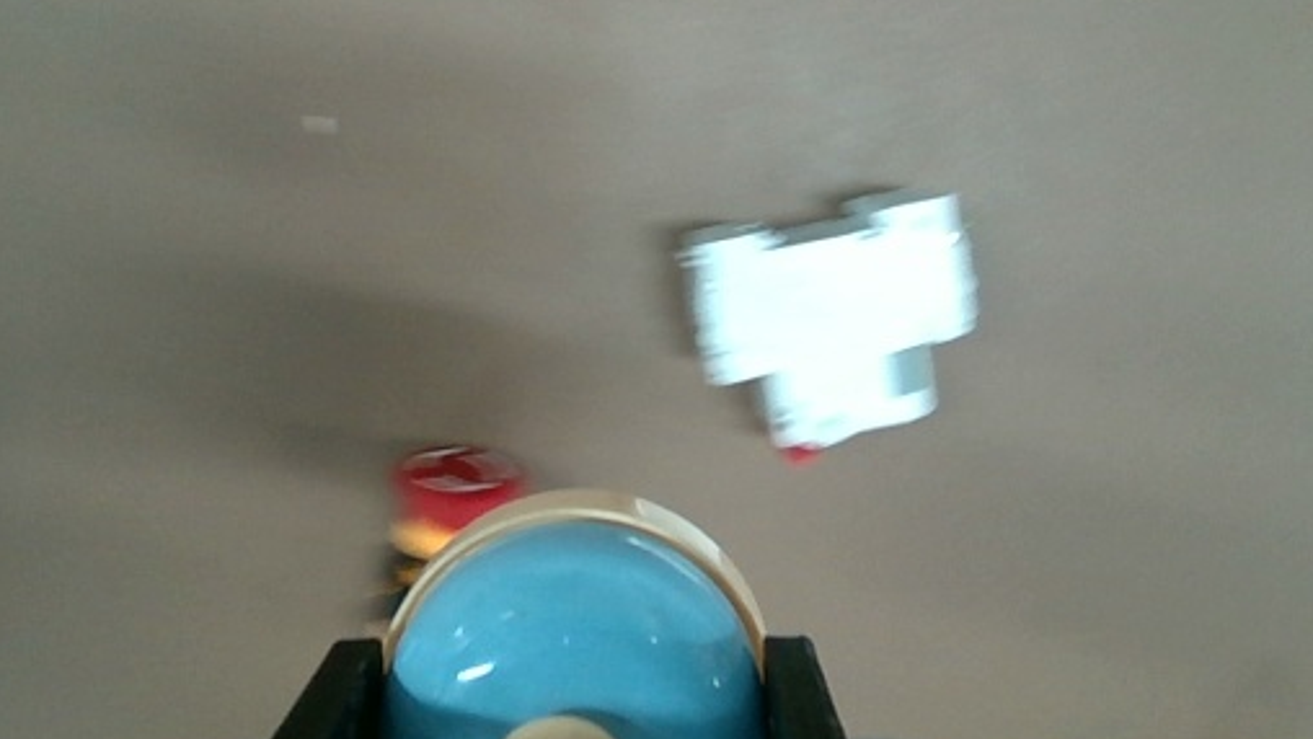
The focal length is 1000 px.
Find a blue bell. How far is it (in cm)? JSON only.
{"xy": [564, 727], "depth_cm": 13.0}
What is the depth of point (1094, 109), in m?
0.321
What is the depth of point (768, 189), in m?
0.321
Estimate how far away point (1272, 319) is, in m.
0.339
